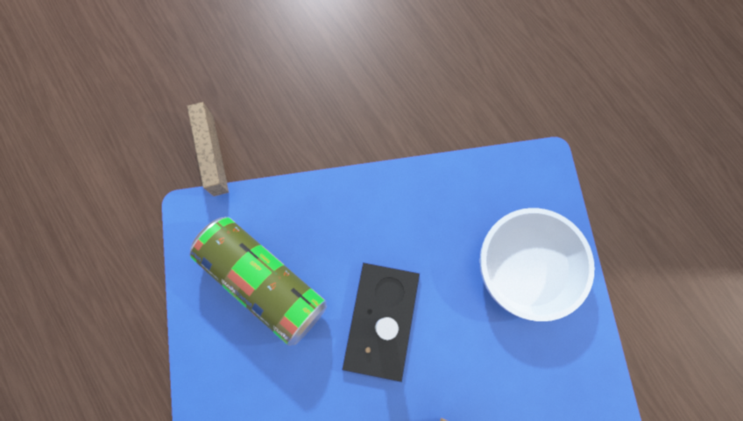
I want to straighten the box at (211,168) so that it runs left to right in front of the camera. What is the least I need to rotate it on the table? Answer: roughly 75°
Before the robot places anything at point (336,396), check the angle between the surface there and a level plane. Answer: roughly 0°
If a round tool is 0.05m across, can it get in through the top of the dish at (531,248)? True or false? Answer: true
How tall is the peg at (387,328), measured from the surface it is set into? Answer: roughly 0.07m
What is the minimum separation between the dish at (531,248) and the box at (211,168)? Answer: roughly 0.27m
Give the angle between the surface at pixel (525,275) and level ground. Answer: roughly 0°
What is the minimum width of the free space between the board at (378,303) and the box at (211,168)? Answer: roughly 0.16m
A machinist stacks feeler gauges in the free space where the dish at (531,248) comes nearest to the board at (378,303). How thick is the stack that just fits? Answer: roughly 0.06m
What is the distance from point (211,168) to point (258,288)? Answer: roughly 0.13m
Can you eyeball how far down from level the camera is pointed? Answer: roughly 77°
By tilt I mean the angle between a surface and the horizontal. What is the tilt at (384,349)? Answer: roughly 0°
